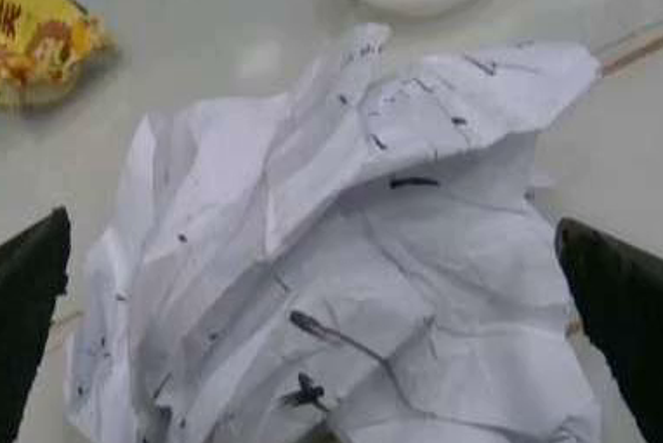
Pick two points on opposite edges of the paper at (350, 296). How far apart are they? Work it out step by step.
Physical size ≈ 14.7 cm
Endpoints: (87, 271), (566, 318)
Apparent size = √((566 − 87)² + (318 − 271)²) = 481 px
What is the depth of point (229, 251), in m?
0.124
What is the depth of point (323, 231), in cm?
12.2
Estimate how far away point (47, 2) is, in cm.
33.4
